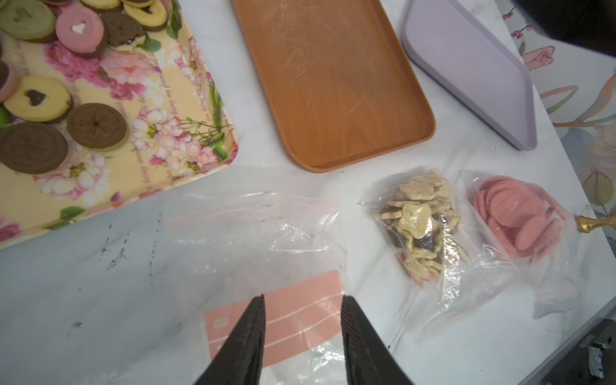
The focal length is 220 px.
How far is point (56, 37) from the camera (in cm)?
15.6
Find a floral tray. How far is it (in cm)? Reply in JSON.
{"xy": [155, 83], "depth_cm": 17.7}
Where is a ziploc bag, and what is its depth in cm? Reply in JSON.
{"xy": [253, 245], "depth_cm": 17.3}
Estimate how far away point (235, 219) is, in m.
0.17
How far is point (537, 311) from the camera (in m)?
0.27
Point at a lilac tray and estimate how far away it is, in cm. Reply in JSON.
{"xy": [448, 42], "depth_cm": 37.5}
